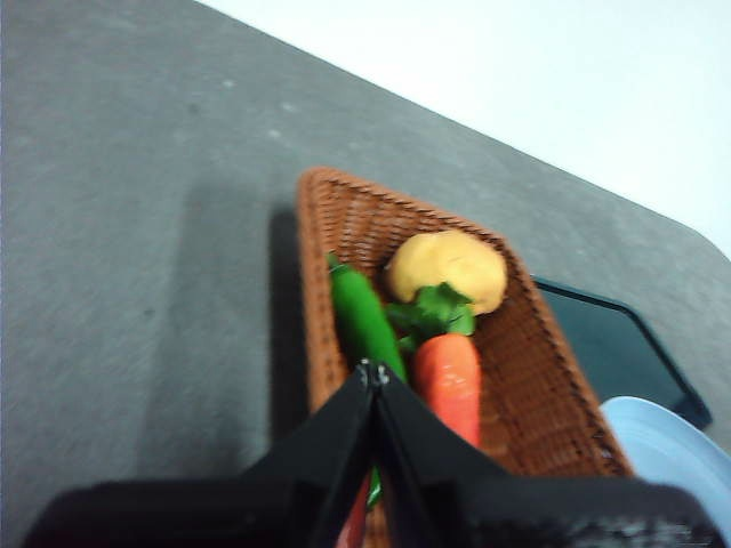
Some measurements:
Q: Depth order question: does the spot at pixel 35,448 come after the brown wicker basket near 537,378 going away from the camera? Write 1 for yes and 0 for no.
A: 0
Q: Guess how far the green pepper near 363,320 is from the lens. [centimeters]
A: ~31.1 cm
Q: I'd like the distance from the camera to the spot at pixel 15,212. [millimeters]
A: ~291 mm
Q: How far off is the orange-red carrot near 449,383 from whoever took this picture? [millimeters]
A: ~300 mm
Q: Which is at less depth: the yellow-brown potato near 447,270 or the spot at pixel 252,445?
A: the spot at pixel 252,445
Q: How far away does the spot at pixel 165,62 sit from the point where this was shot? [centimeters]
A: ~49.8 cm
